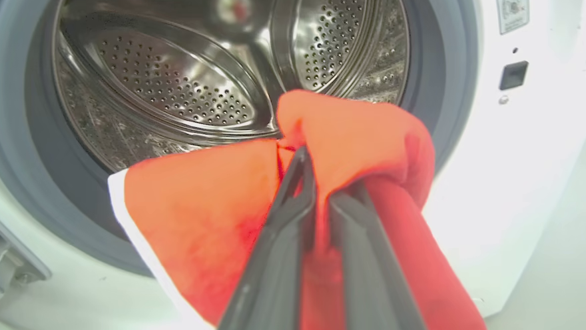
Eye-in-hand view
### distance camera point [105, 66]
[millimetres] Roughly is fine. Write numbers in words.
five hundred seventy-two millimetres

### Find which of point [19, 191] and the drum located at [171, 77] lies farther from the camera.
the drum located at [171, 77]

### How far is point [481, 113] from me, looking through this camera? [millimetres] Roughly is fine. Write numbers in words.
two hundred sixty-six millimetres

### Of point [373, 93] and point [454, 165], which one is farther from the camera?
point [373, 93]

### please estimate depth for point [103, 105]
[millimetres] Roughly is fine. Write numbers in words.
five hundred sixty-seven millimetres

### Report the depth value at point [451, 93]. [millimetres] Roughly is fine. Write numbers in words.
two hundred forty-four millimetres

